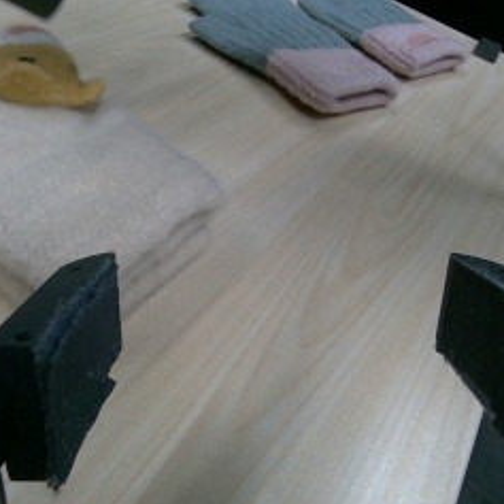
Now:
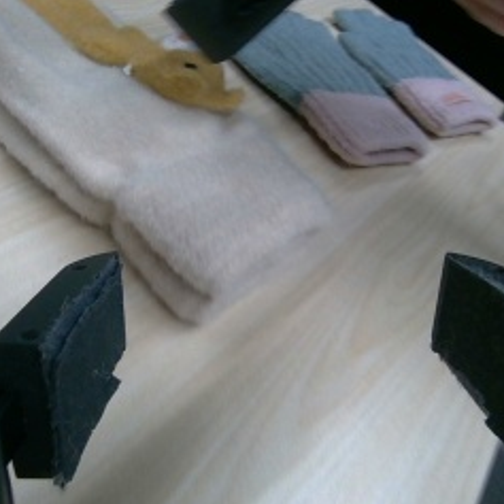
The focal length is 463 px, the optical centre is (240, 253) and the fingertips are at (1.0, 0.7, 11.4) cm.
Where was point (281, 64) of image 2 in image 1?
[243, 34]
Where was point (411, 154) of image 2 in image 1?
[383, 95]
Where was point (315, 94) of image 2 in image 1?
[278, 53]
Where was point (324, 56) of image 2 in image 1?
[285, 21]
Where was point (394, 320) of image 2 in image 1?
[385, 245]
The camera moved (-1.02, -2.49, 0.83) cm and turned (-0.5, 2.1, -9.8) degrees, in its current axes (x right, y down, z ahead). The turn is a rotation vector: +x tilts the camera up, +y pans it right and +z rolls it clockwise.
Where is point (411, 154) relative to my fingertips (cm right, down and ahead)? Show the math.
In image 1: (383, 95)
Lens distortion: small
With the camera's turn undone = (383, 95) rotated by (0.5, -2.1, 9.8) degrees = (390, 117)
Parallax in y = 117 - 154 = -37 px
Pixels from centre = 117 - 253 = -136 px
Depth = (focal length * move down - pixels from centre * move ahead) / parallax = (463 * (-2.49) - (-136) * 0.83) / (-37) = (-1152.87 - (-112.88)) / (-37) = -1039.99 / (-37) = 28.1 cm
Right of the camera = (x - centre x) * depth / focal length = (411 - 240) * 28.1 / 463 = 10.4 cm
Down from the camera = (y - centre y) * depth / focal length = (154 - 253) * 28.1 / 463 = -6.0 cm
Offset = (right, down, depth) - fingertips = (10.4, -6.0, 28.1) - (1.0, 0.7, 11.4) = (9.4, -6.7, 16.7) cm
If I closed now, would that point be between the fingertips? no
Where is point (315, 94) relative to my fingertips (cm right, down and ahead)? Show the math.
In image 1: (278, 53)
Lens distortion: small
With the camera's turn undone = (278, 53) rotated by (0.5, -2.1, 9.8) degrees = (295, 57)
Parallax in y = 57 - 94 = -37 px
Pixels from centre = 57 - 253 = -196 px
Depth = (focal length * move down - pixels from centre * move ahead) / parallax = (463 * (-2.49) - (-196) * 0.83) / (-37) = (-1152.87 - (-162.68)) / (-37) = -990.19 / (-37) = 26.8 cm
Right of the camera = (x - centre x) * depth / focal length = (315 - 240) * 26.8 / 463 = 4.3 cm
Down from the camera = (y - centre y) * depth / focal length = (94 - 253) * 26.8 / 463 = -9.2 cm
Offset = (right, down, depth) - fingertips = (4.3, -9.2, 26.8) - (1.0, 0.7, 11.4) = (3.3, -9.9, 15.4) cm
If I closed now, would that point be between the fingertips? no
